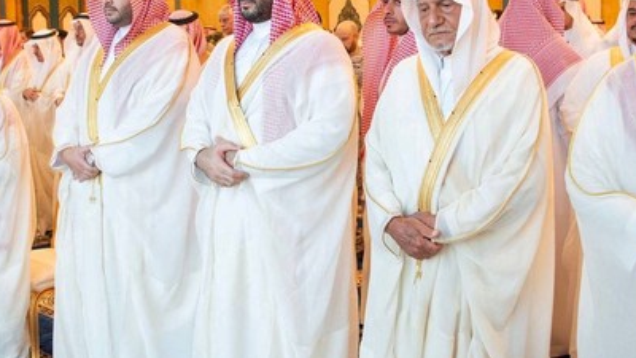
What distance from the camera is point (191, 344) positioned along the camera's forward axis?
3.09 m

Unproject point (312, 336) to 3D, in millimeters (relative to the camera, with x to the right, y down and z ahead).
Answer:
(-19, 521, 2652)

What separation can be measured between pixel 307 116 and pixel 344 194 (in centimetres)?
30

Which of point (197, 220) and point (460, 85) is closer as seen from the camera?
point (460, 85)

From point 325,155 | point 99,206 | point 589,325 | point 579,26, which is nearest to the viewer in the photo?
point 589,325

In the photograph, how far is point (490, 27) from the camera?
238 centimetres

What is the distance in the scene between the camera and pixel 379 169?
243 centimetres

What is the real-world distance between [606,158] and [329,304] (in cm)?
106

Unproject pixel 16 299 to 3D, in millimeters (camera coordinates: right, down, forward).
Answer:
(-1344, 539, 3529)

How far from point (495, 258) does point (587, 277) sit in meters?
0.27

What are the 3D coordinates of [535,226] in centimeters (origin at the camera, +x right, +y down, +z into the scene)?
(62, 14, 228)

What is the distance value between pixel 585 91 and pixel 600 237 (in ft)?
5.35

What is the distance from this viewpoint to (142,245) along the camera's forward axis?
9.99 feet

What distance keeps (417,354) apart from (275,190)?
719 mm

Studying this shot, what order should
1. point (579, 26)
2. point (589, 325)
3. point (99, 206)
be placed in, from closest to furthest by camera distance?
point (589, 325)
point (99, 206)
point (579, 26)

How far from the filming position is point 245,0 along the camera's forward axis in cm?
277

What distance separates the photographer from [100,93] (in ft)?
10.2

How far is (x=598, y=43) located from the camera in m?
5.03

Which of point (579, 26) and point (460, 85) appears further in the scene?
point (579, 26)

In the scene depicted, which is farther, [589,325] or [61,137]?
[61,137]

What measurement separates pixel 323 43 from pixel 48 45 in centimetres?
559

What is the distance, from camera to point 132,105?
3098 mm

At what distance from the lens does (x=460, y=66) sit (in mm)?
2300
